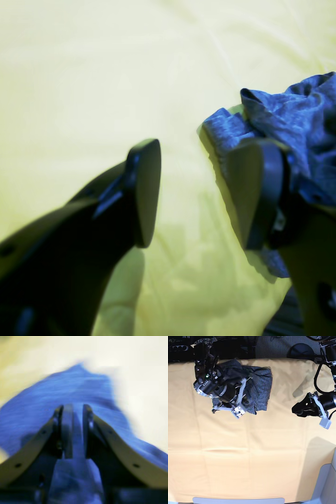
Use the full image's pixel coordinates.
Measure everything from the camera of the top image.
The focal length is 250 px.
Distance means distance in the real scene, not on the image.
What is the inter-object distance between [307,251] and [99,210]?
0.07 m

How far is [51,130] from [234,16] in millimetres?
279

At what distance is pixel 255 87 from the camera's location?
0.31m

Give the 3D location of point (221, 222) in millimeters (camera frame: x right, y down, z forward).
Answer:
(52, 52, 237)

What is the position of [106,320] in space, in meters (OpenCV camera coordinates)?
(-0.040, 0.103, 0.177)

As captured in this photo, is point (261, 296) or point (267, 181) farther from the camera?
point (261, 296)

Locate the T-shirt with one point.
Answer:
(301, 117)

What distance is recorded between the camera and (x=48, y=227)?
0.07m

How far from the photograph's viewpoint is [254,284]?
0.23 meters

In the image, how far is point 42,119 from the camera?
195 mm

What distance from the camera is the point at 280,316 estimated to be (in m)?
0.23

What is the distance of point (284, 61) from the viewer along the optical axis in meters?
0.36

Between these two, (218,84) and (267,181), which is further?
(218,84)

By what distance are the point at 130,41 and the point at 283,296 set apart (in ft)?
0.97

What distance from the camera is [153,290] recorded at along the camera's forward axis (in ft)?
0.64

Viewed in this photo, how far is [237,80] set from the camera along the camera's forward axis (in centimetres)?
29.8

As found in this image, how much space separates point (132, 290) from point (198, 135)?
0.15 metres

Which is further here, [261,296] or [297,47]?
[297,47]
